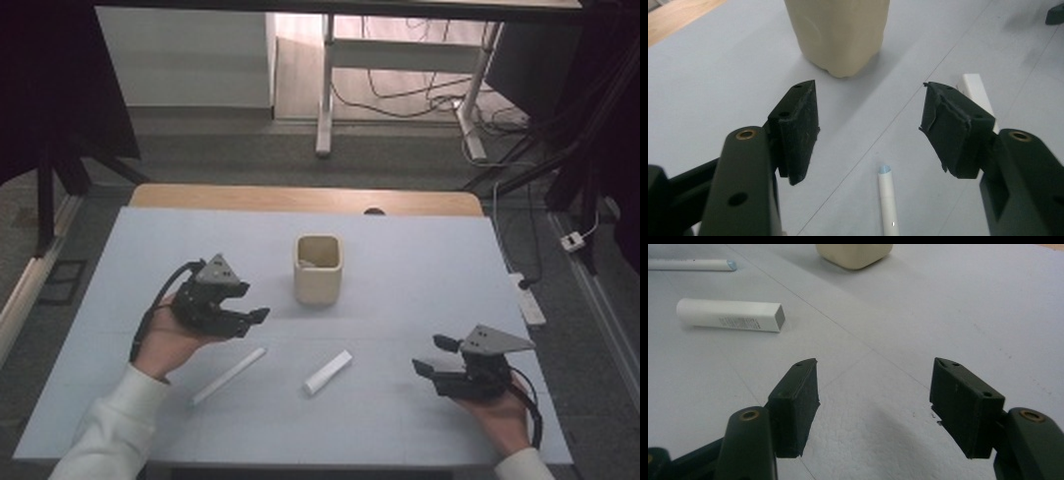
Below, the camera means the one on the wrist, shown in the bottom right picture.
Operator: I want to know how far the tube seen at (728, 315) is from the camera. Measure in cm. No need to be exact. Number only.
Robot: 18
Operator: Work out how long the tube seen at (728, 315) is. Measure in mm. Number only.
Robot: 91
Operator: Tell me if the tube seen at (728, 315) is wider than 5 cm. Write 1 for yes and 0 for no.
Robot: 0
